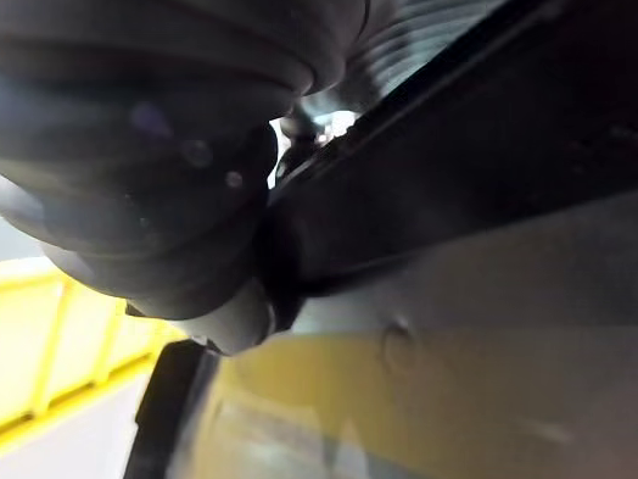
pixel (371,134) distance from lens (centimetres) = 7.0
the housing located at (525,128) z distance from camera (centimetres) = 5.0
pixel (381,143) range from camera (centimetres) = 6.9
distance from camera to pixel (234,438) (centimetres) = 12.5
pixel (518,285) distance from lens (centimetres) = 6.3
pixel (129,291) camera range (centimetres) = 7.0
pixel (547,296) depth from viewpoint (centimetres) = 6.0
